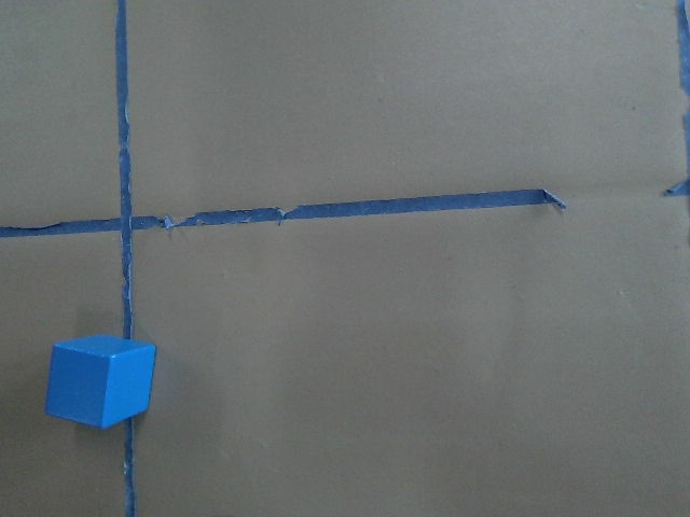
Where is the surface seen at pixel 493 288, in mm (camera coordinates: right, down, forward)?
(97, 21, 330)

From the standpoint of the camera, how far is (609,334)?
12.39 inches

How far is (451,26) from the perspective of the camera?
0.341m

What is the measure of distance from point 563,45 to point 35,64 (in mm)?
408

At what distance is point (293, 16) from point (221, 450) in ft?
1.058

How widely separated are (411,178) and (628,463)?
0.748 ft

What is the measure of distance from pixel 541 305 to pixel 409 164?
0.128 meters

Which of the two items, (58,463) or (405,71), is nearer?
(405,71)

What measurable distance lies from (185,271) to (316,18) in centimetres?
20.9

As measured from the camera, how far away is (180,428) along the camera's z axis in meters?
0.372

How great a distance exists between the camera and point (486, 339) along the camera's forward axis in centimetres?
32.9

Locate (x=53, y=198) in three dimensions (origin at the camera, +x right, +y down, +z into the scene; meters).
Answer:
(-0.236, -0.047, 0.401)

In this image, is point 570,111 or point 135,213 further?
point 135,213

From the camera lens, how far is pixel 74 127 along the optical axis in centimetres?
39.9

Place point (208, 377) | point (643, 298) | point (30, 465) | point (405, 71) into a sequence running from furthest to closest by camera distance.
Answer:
point (30, 465) → point (208, 377) → point (405, 71) → point (643, 298)

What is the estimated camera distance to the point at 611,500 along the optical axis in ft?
1.020

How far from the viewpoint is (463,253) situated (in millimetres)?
334

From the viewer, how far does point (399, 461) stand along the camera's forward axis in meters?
0.338

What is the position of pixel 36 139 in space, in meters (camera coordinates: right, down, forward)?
(-0.254, -0.096, 0.406)

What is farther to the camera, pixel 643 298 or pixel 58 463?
pixel 58 463

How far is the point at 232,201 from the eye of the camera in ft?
1.211

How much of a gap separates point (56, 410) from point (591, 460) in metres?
0.352

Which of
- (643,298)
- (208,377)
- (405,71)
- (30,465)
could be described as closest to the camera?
(643,298)
